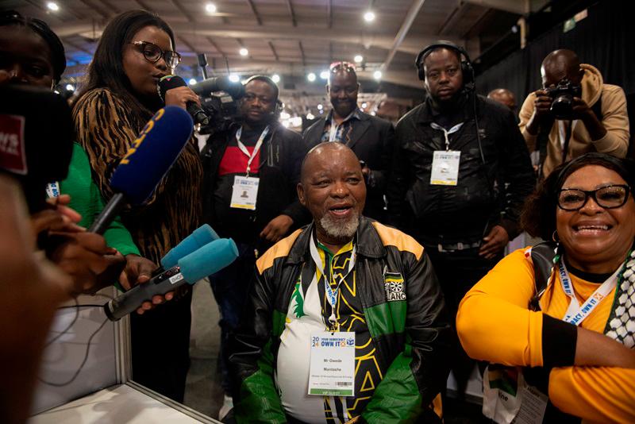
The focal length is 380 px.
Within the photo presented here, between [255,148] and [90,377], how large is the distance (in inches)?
68.4

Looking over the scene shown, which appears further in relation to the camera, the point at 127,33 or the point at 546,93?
the point at 546,93

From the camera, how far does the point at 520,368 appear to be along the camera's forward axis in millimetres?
1308

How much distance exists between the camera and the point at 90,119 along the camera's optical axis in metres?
1.26

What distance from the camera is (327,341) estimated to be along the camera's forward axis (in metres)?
1.47

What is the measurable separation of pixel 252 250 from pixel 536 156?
2750 millimetres

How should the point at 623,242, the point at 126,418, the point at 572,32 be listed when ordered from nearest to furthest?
the point at 126,418 → the point at 623,242 → the point at 572,32

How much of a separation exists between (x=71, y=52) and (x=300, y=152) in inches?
473

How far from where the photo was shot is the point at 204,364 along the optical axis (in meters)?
3.28

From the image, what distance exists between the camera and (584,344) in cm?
111

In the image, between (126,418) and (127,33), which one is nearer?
(126,418)

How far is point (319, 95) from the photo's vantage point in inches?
519

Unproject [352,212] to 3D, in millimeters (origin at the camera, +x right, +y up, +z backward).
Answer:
(158, -2, -1760)

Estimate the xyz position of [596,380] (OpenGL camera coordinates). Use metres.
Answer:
(0.78, -0.47, -1.07)

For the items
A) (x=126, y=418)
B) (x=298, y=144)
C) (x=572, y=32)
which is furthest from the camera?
(x=572, y=32)

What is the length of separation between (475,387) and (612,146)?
5.67 feet

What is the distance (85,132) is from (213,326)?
320 cm

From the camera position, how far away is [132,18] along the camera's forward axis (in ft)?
4.83

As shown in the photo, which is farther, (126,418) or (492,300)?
(492,300)

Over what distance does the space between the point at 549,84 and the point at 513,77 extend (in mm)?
5511

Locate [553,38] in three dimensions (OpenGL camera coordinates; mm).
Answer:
(3532, 2594, -5738)

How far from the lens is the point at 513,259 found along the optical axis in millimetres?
1489

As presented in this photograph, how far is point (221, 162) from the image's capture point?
8.41 ft
